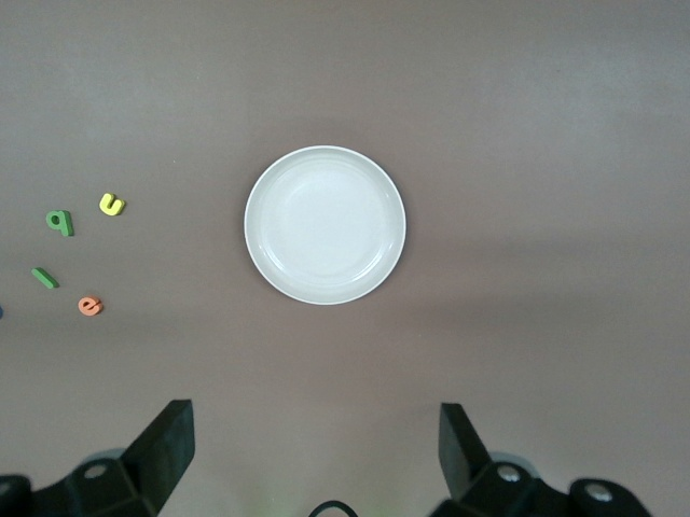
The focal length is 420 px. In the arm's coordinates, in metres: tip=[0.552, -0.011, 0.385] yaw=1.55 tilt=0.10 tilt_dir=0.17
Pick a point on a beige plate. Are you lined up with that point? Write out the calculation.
Beige plate: pixel (325, 224)
Where the gripper would land: (330, 242)
Offset right in the image ≈ -0.006 m
Offset up in the image ≈ 0.023 m
Image right, in the arm's axes = (cos(yaw), sin(yaw)) = (cos(1.55), sin(1.55)) = (0.021, 1.000)
Image up, in the arm's axes = (-sin(yaw), cos(yaw)) = (-1.000, 0.021)
Move = offset right × image right + offset up × image up = -0.006 × (0.021, 1.000) + 0.023 × (-1.000, 0.021) = (-0.023, -0.006) m
Goal = tip + move = (0.552, -0.011) + (-0.023, -0.006) = (0.529, -0.017) m
Distance to move = √((-0.023)² + (-0.006)²) = 0.024 m
Lined up (within 0.02 m)? 0.024 ≥ 0.02, so no
